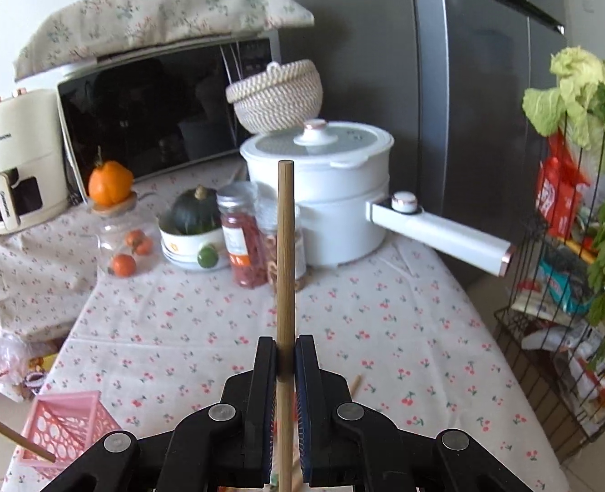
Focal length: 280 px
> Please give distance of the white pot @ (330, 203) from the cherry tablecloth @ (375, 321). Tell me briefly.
It's about 16.9 cm.
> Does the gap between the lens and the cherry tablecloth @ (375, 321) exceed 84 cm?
No.
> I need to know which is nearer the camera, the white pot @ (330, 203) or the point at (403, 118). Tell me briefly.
It looks like the white pot @ (330, 203) is nearer.
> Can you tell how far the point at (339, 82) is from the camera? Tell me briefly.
Roughly 76.6 cm.
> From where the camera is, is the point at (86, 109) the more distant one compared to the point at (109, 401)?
Yes.
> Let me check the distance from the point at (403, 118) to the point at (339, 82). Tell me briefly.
Looks like 21.7 cm.
